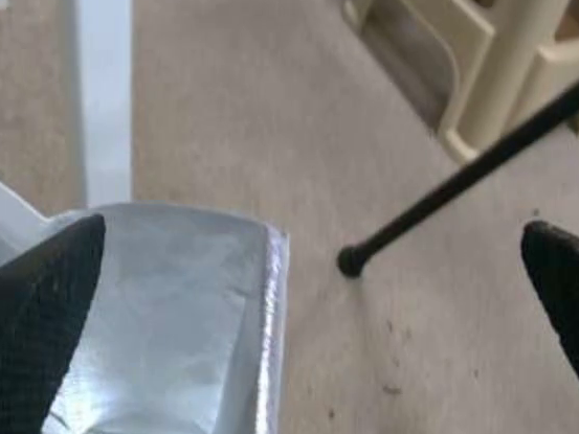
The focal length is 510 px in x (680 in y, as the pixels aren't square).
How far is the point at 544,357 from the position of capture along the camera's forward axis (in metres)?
0.632

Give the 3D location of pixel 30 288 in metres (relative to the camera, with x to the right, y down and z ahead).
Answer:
(-0.044, 0.009, 0.084)

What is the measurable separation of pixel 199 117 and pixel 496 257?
0.441 metres

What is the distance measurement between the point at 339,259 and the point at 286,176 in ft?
0.405

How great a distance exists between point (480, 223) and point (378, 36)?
0.374m

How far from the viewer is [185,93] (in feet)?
2.450

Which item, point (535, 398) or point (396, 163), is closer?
point (535, 398)

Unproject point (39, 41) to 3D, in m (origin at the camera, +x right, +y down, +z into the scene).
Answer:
(-0.373, -0.197, 0.736)

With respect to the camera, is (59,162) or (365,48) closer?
(59,162)

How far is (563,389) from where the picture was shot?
1.988 feet

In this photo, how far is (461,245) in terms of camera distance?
2.294 feet

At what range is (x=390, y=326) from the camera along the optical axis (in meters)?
0.588

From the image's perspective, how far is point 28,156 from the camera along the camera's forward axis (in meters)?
0.607

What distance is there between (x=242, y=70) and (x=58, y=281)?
74.3 centimetres

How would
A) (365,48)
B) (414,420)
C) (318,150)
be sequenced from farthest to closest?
(365,48) > (318,150) > (414,420)

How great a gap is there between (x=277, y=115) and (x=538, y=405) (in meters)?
0.444

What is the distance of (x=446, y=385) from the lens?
22.22 inches

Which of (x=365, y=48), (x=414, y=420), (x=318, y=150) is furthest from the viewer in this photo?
(x=365, y=48)

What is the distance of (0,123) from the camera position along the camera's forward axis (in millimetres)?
627

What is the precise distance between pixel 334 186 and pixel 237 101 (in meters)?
0.184

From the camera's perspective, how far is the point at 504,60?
0.719 metres

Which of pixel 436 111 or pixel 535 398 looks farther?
pixel 436 111

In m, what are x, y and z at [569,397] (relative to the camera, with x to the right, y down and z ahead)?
(0.327, 0.159, 0.602)
